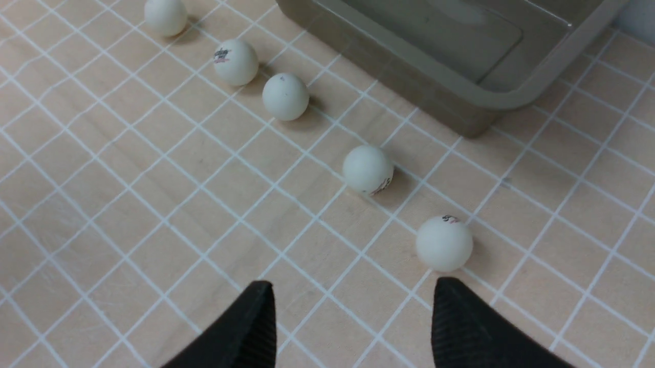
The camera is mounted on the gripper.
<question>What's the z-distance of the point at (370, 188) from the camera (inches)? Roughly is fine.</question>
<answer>14 in.</answer>
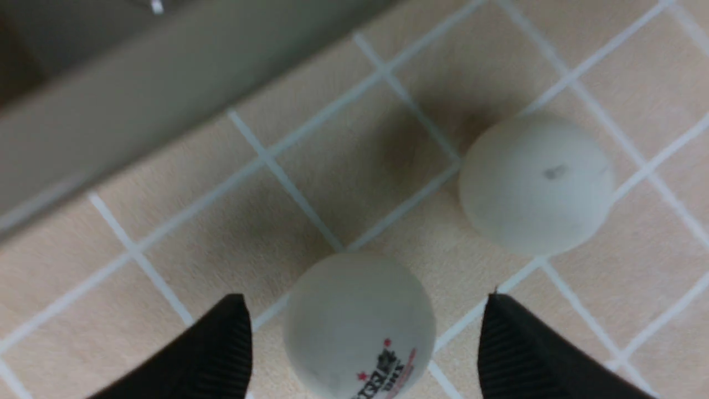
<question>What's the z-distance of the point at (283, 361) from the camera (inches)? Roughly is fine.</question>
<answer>6 in.</answer>
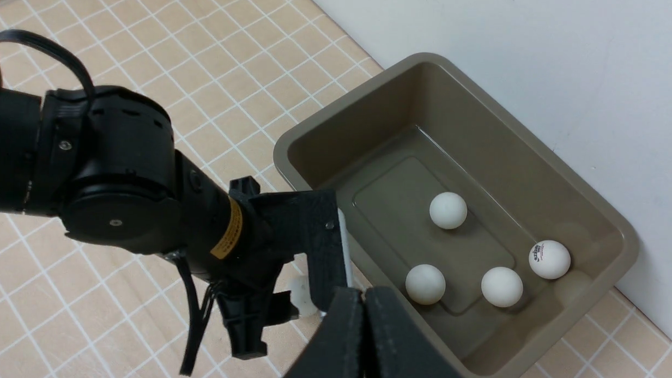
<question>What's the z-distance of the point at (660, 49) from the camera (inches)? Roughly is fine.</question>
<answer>14 in.</answer>
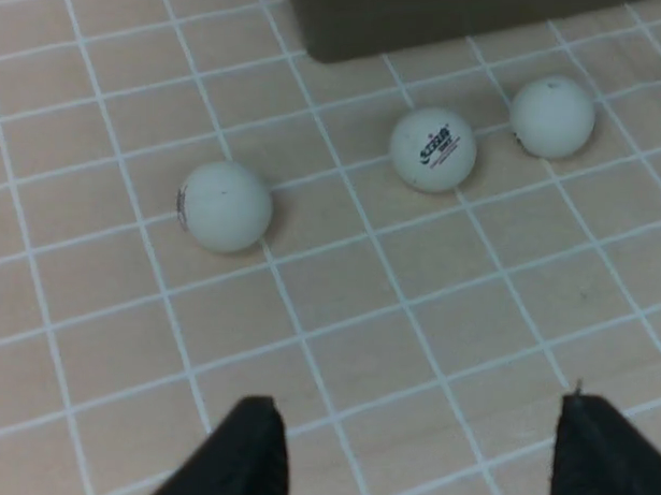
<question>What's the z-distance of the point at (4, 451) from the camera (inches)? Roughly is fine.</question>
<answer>15 in.</answer>
